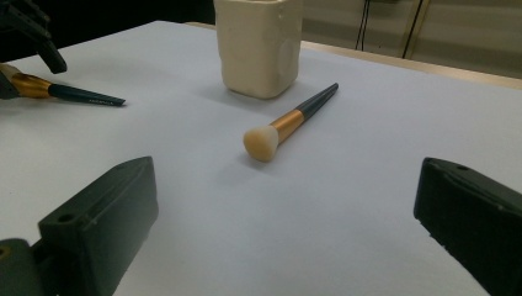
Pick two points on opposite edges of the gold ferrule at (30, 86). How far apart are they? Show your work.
Real size ≈ 2.4 cm
Edges: (28, 96), (33, 77)
Apparent size = √((33 − 28)² + (96 − 77)²) = 20 px
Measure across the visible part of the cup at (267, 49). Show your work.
Real size ≈ 9.4 cm
Edges: (219, 49), (299, 49)
Apparent size = 299 − 219 = 80 px
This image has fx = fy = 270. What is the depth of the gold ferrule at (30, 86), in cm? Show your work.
Distance = focal length × real size / apparent size = 270 × 2.4 / 20 = 32.4 cm
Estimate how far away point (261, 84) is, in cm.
30.6
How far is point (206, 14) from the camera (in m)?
1.267
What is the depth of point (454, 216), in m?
0.074
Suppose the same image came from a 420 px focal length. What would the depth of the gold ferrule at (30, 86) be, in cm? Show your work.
Distance = focal length × real size / apparent size = 420 × 2.4 / 20 = 50.4 cm
